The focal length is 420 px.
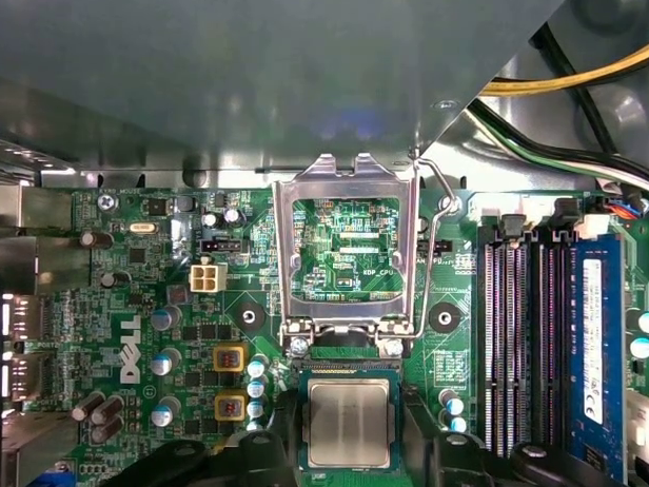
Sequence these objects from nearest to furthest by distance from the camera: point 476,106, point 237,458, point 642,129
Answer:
1. point 237,458
2. point 476,106
3. point 642,129

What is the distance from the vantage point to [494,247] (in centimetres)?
15.5

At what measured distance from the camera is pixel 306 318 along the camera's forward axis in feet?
0.512

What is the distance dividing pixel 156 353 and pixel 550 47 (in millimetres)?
199

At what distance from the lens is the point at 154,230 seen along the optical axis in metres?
0.162

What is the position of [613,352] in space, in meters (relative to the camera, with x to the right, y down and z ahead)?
(0.090, 0.034, 0.129)

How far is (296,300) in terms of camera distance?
15.8 centimetres

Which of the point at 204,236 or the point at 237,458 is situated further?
the point at 204,236

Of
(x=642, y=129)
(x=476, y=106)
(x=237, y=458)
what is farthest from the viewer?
(x=642, y=129)

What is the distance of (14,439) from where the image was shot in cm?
13.4

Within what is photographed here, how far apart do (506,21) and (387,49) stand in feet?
0.059

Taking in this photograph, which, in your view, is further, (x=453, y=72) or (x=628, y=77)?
(x=628, y=77)

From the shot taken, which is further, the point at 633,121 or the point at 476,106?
the point at 633,121

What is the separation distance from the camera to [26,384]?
0.509ft

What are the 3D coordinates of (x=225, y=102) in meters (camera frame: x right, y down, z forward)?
(-0.022, -0.032, 0.093)

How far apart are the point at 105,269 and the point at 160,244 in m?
0.024

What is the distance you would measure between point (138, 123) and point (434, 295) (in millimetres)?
116

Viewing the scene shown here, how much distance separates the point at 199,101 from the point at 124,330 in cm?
10.7

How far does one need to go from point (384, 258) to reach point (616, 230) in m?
0.088

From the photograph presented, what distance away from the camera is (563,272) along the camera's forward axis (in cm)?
15.1

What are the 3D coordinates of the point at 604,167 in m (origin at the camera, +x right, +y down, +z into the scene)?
(0.105, -0.029, 0.155)

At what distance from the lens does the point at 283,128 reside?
11.2cm

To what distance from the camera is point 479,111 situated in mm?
149
